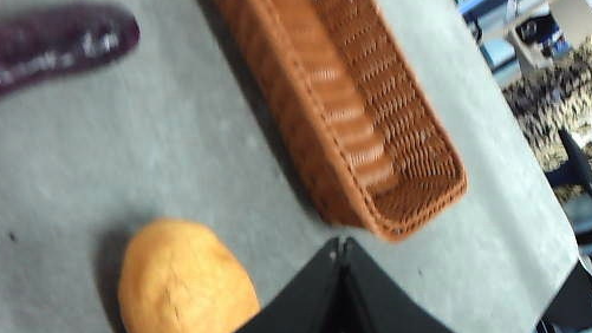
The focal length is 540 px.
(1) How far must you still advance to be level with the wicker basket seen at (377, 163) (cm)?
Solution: About 34.8 cm along the axis.
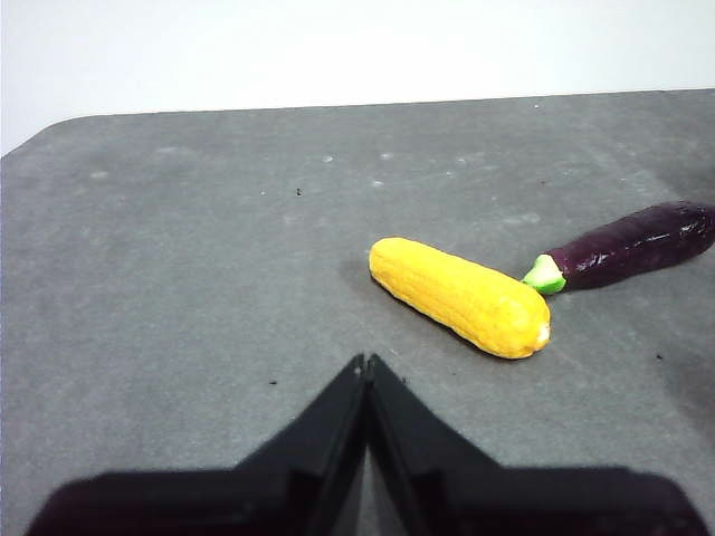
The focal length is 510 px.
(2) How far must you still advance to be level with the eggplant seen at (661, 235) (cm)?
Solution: About 21.4 cm along the axis.
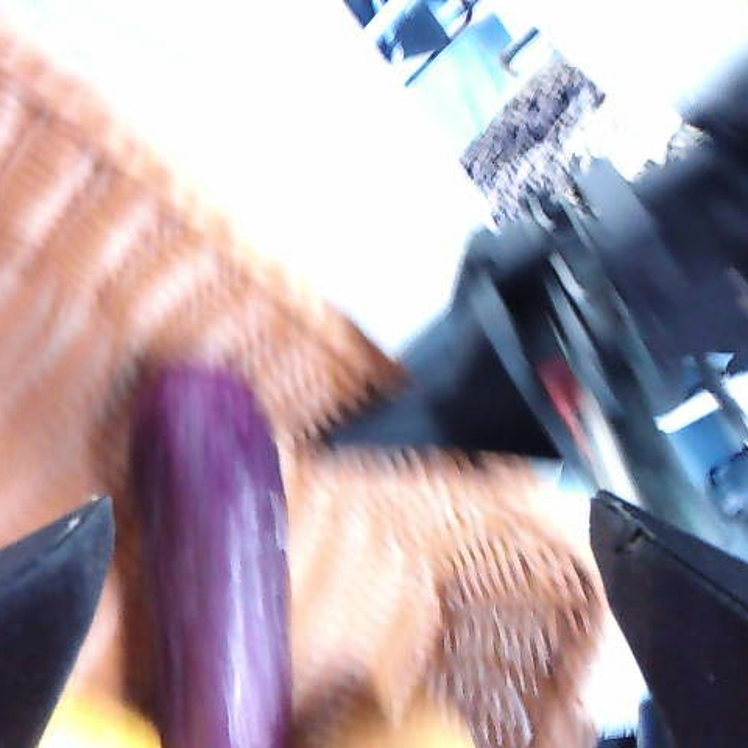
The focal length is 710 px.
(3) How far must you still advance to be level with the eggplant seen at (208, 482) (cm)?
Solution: About 6.9 cm along the axis.
